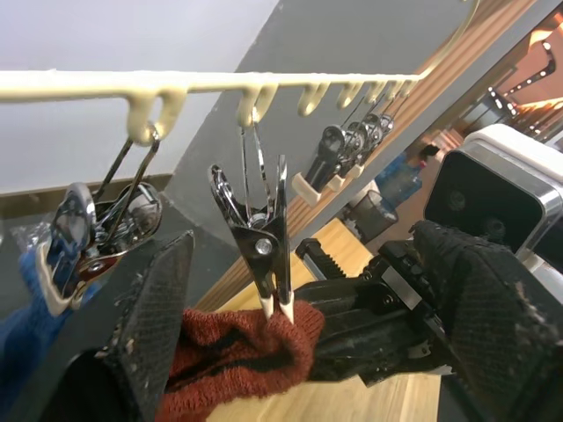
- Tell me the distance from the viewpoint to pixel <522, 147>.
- ~12.0 cm.
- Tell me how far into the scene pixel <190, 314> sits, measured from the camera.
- ~10.7 cm.
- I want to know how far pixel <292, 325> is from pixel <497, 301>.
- ~5.7 cm.
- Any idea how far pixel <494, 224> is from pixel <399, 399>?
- ~38.4 cm.
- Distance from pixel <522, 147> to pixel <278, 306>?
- ~10.2 cm.
